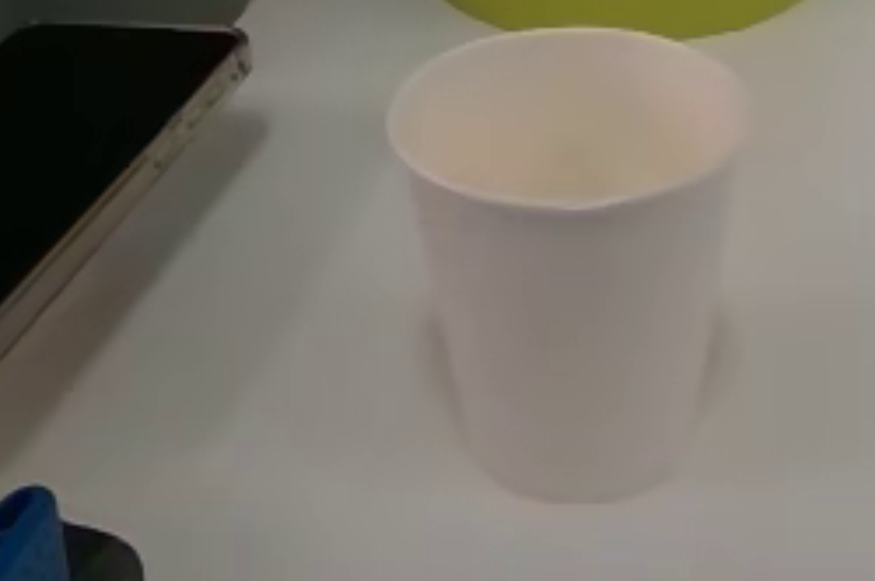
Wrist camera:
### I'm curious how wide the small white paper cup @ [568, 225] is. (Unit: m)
Approx. 0.056 m

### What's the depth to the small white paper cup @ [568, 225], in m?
Approx. 0.241 m

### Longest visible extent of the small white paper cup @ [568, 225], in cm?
Approx. 10.0 cm

